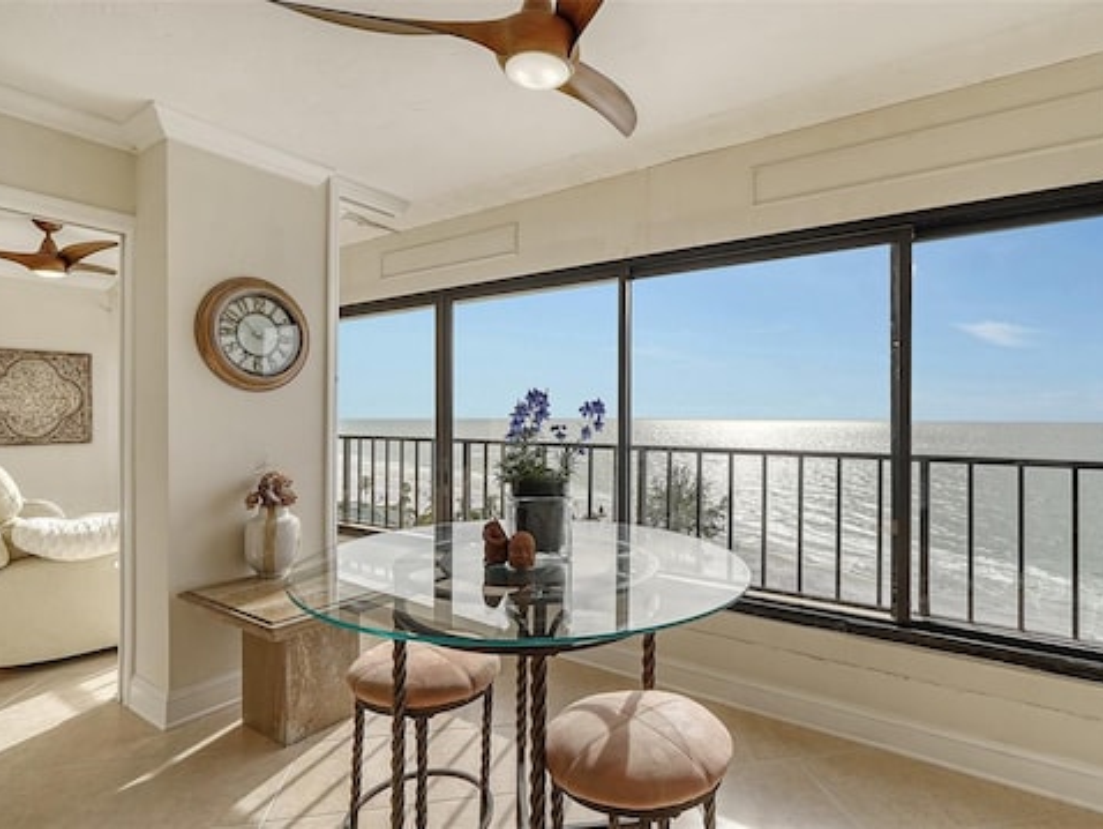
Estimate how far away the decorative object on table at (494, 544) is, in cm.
179.6
